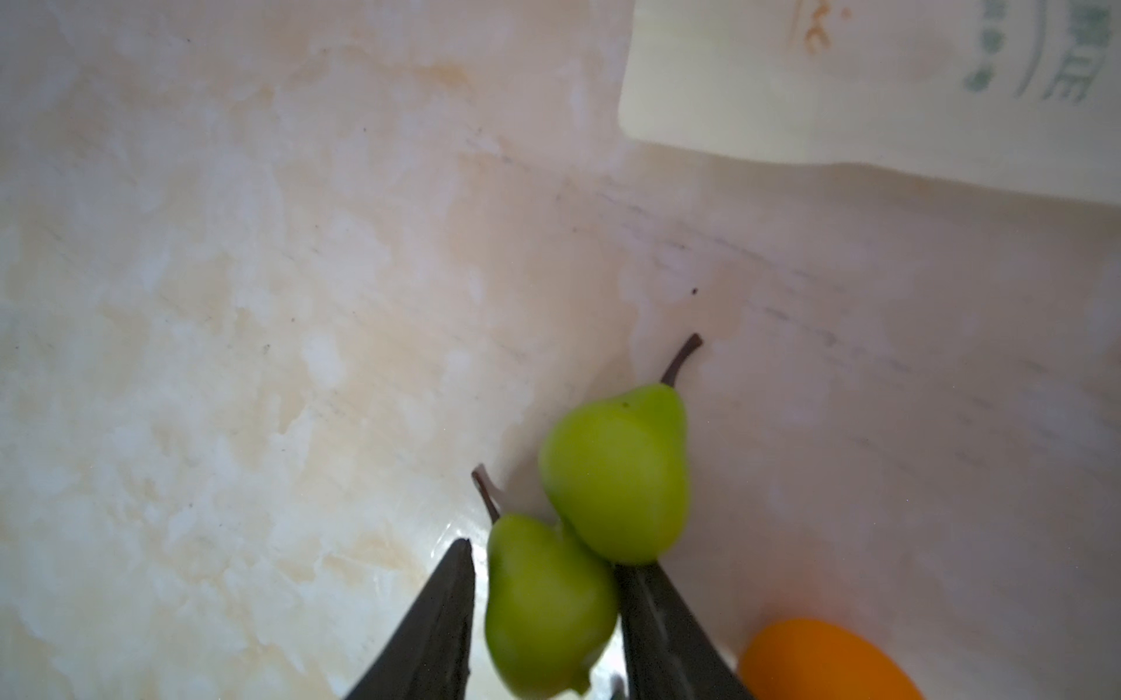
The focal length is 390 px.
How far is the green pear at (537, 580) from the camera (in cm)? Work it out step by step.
Actual size ≈ 2.6 cm
Edges: (489, 584), (613, 575)
Size in the image = √((613 - 489)² + (584 - 575)²) = 124 px
Depth = focal length · actual size / size in the image = 390 · 2.6 / 124 = 8.2 cm
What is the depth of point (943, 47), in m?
0.070
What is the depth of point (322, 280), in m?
0.120
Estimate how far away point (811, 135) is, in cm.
7.7
